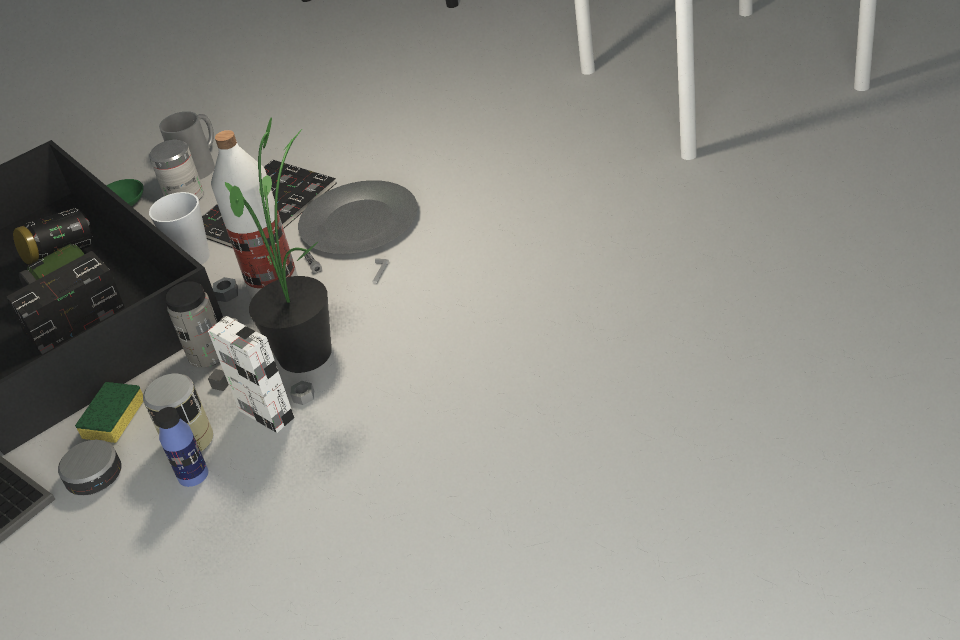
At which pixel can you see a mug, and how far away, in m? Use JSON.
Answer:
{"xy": [193, 138], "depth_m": 2.290}

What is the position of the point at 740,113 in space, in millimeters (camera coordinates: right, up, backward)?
(489, 388, -2251)

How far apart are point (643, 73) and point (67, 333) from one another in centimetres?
121.2

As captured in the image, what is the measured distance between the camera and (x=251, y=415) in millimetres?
1807

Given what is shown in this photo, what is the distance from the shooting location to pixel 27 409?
5.974 ft

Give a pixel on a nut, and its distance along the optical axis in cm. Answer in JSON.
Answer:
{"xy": [225, 289], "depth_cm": 203.1}

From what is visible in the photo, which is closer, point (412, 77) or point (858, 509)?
point (858, 509)

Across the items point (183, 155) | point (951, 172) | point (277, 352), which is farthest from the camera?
point (183, 155)

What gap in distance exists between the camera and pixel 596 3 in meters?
2.661

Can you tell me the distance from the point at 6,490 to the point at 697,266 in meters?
1.111

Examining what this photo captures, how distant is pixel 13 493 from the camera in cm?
174.1

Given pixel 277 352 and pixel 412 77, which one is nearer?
pixel 277 352

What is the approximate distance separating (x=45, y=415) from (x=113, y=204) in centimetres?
46.0

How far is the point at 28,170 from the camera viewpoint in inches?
90.05

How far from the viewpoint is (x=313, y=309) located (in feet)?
5.949

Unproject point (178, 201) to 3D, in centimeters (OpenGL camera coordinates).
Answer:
(-53.2, 20.9, -211.4)

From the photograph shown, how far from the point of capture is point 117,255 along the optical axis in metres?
2.182

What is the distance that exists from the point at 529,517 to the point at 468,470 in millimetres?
125

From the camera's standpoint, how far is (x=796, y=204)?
2020 mm
